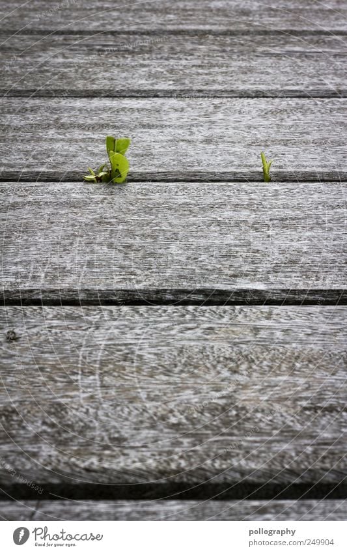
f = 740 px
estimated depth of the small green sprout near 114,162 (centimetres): 64.8
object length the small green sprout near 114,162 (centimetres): 4.5
